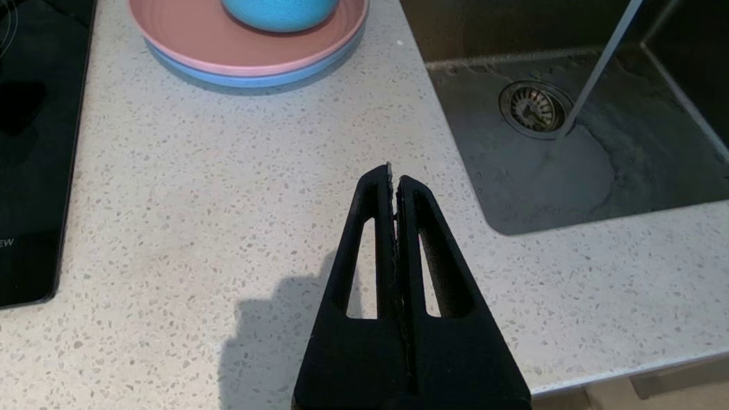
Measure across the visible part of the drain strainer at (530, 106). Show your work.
True size ≈ 9.7 cm
Endpoints: (500, 93), (564, 121)
Apparent size = √((564 − 500)² + (121 − 93)²) = 70 px
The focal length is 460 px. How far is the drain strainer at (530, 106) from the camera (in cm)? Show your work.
Distance = focal length × true size / apparent size = 460 × 9.7 / 70 = 63.7 cm
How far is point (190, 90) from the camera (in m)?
0.333
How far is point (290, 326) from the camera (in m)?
0.247
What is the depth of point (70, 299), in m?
0.247
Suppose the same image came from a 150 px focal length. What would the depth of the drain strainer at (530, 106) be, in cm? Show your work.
Distance = focal length × true size / apparent size = 150 × 9.7 / 70 = 20.8 cm
